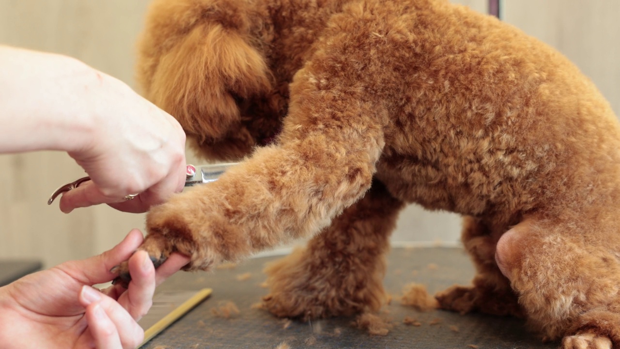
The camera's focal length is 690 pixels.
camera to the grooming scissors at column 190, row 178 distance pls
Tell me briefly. Around 498 millimeters.
